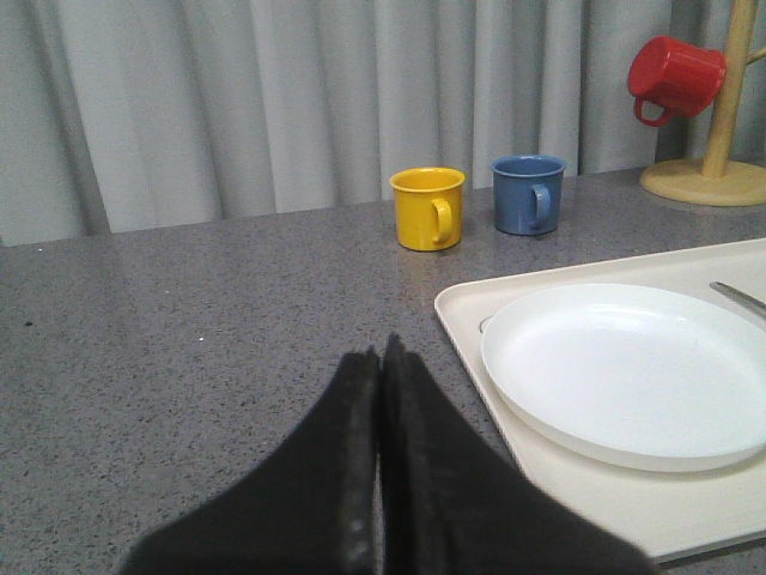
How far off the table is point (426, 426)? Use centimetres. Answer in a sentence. Relative to the table, the height of point (426, 426) is 18.3 centimeters.
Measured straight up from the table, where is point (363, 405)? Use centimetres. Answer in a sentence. Measured up from the table, point (363, 405) is at 18.2 centimeters.
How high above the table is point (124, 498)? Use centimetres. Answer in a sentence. Relative to the table, the height of point (124, 498) is 0.0 centimeters.
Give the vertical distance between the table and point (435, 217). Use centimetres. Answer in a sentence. Point (435, 217) is 3.9 centimeters above the table.
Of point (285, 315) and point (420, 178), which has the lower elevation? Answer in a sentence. The one that's lower is point (285, 315).
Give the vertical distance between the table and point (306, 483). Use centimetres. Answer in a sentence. Relative to the table, the height of point (306, 483) is 19.0 centimeters.
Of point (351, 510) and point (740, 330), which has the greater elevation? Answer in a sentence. The one that's higher is point (351, 510).
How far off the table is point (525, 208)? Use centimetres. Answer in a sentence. Point (525, 208) is 3.1 centimeters above the table.
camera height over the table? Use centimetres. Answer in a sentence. The camera is 24.2 centimeters above the table.
